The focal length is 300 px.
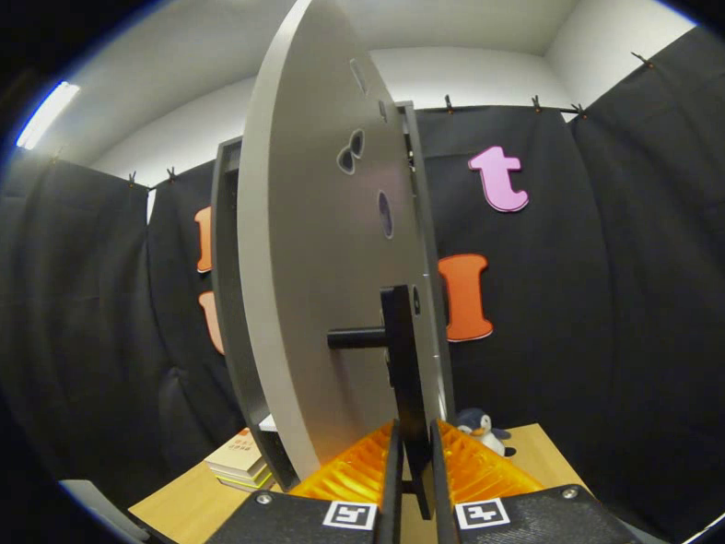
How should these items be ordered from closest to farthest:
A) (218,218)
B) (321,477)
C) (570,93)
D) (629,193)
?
(321,477) → (218,218) → (629,193) → (570,93)

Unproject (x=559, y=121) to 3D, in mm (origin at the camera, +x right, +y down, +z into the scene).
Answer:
(659, -652, 783)

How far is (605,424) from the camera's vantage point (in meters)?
0.65

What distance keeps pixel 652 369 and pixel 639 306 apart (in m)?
0.23

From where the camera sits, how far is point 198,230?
1043 millimetres

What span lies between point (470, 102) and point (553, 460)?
1382 millimetres

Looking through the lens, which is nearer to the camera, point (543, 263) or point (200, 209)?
point (543, 263)

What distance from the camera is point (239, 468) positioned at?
1.731 feet

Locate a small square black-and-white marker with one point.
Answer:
[350, 514]

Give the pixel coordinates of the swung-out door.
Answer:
(308, 258)

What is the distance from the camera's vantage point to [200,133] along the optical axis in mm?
1316

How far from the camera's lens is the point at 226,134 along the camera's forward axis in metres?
1.24

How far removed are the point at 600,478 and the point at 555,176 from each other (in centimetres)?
131.8

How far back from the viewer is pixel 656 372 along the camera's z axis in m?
0.51

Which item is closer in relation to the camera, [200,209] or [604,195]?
[604,195]

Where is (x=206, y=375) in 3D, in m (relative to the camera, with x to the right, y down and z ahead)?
(-0.616, 0.426, 0.986)

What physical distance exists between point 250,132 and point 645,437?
118.9cm

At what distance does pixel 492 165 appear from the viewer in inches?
32.61

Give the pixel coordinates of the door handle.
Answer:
(402, 369)

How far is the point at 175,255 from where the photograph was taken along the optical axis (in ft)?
3.47
